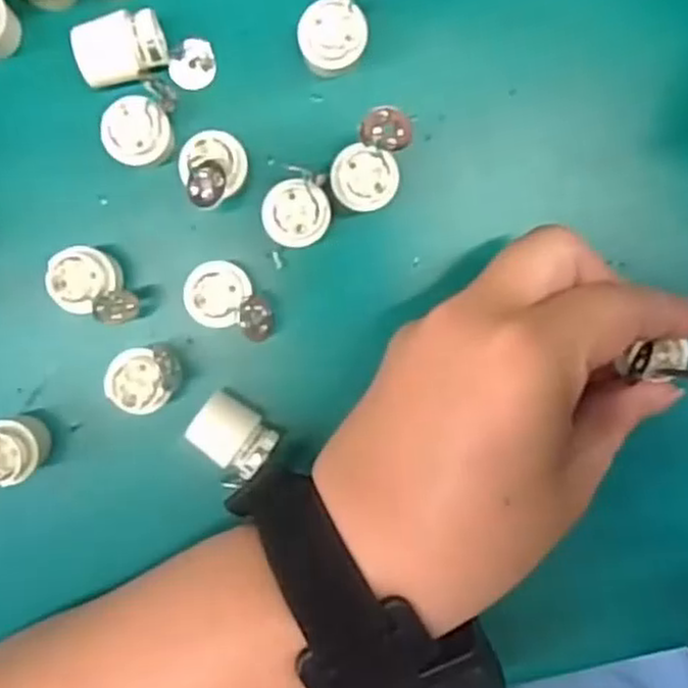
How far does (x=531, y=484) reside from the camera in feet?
0.69

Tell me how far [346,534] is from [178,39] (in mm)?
173

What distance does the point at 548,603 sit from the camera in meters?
0.27

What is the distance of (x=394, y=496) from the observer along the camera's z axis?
0.21 meters

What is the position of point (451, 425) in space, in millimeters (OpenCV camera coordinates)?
(28, 22, 210)

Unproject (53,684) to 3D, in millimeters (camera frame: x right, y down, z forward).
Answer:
(-84, 98, 220)

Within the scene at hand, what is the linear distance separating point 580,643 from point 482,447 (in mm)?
111

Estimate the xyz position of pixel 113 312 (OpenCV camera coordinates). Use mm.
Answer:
(-75, -10, 247)

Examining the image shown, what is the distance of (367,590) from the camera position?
0.681 ft

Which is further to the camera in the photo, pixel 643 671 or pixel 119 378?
pixel 643 671

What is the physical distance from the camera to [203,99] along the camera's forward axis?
262 mm

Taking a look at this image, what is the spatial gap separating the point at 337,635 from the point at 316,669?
0.01m

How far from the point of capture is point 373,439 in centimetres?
22.6

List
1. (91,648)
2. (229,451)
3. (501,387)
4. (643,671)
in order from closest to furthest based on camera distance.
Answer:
(501,387)
(91,648)
(229,451)
(643,671)

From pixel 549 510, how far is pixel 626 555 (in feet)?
0.22

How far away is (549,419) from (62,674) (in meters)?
0.16

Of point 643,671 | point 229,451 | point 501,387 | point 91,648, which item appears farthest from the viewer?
point 643,671

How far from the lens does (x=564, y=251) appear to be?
0.24 m

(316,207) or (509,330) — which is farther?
(316,207)

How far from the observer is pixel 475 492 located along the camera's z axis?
0.675ft

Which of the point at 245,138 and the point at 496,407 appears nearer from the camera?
the point at 496,407

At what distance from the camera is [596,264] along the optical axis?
0.795 feet

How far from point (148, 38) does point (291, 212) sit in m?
0.07
